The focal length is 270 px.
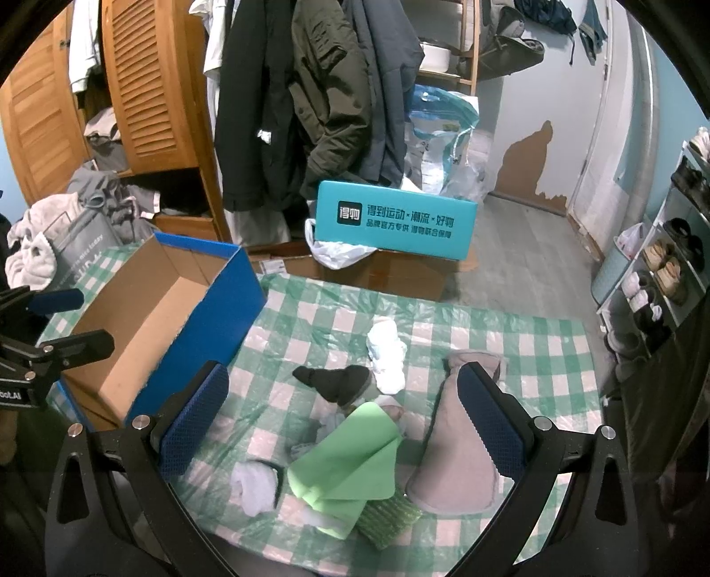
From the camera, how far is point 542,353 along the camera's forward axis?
342 mm

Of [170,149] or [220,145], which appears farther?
[170,149]

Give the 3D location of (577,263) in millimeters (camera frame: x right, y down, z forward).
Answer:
(1226, -124, 1043)

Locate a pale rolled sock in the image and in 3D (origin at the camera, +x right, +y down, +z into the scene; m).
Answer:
(255, 486), at (-0.089, 0.202, 0.213)

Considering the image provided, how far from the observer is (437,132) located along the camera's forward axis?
0.477 meters

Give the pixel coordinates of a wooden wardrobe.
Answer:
(147, 84)

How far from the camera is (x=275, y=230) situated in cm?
92.7

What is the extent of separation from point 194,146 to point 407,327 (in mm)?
778

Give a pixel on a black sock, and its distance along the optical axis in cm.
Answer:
(337, 382), 31.1 cm

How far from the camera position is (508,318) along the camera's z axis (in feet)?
1.245

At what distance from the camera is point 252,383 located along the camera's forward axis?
1.074ft

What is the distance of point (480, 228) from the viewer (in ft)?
3.948

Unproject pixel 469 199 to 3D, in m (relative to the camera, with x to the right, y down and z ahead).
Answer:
(0.284, -0.198, 0.550)

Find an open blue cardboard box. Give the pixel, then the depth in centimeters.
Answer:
(147,329), 38.9 centimeters

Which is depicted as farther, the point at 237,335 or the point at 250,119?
the point at 250,119

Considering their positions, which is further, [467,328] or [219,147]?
[219,147]

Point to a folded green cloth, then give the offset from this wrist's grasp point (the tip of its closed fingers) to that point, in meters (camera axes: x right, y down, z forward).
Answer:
(351, 466), offset (0.007, 0.159, 0.123)

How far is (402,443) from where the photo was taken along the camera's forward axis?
0.290 m

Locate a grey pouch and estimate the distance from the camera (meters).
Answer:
(457,462), 0.235 meters

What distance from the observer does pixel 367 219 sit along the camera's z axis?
1.854ft

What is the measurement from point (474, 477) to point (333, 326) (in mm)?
283

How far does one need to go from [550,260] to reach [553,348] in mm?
1002

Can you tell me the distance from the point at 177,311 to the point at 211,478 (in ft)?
0.948
